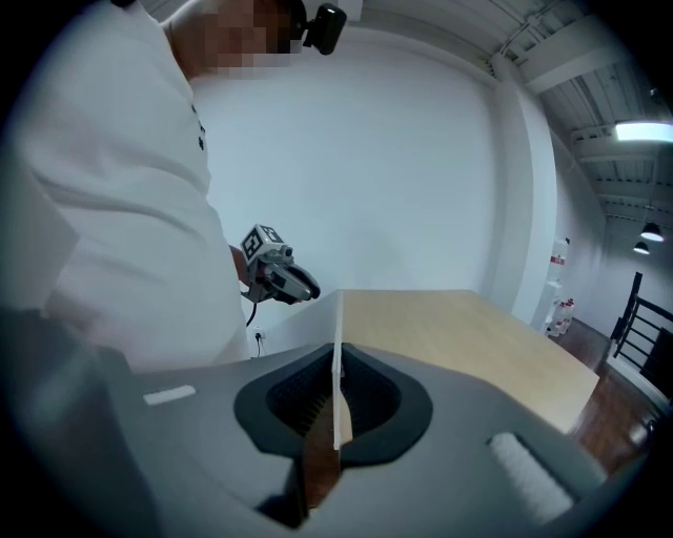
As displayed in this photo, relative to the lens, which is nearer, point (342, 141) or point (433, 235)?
point (342, 141)

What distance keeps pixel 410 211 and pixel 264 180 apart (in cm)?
85.1

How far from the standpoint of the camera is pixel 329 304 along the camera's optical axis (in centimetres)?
102.6

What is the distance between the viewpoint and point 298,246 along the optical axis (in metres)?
0.913

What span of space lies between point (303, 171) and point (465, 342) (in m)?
1.113

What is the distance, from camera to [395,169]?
0.759m

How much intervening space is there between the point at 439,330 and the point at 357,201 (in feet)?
2.455

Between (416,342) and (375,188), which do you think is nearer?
(416,342)

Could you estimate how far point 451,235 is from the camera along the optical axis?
2.824 ft

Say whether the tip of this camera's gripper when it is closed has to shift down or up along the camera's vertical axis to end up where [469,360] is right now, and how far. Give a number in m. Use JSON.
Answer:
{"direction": "down", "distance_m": 0.271}

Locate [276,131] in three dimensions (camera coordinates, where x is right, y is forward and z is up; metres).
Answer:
(-0.345, 0.699, 0.768)

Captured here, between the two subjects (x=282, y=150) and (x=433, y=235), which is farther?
(x=433, y=235)

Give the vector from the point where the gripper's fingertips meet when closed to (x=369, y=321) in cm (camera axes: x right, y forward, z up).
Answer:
(14.3, 53.8, -17.2)

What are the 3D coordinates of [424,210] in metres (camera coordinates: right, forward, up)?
(0.503, 0.823, 0.332)

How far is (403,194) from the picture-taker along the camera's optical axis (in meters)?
0.802

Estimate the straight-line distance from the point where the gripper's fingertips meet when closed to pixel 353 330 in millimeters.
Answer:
518

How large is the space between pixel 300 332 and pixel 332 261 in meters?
0.601

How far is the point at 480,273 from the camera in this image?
0.934 meters

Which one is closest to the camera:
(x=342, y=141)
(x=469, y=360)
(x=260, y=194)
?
(x=469, y=360)

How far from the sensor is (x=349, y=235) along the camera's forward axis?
2.907 ft

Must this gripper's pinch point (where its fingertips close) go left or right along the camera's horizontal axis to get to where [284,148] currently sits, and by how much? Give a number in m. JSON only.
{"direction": "left", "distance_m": 0.286}

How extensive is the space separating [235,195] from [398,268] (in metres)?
1.090

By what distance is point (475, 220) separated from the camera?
81.8 cm

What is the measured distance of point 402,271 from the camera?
944 millimetres

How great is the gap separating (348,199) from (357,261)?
0.356 meters

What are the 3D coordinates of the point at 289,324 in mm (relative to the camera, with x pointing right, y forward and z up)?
(-345, 1089, -408)

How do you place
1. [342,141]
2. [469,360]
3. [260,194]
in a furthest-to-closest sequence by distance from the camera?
[260,194], [342,141], [469,360]
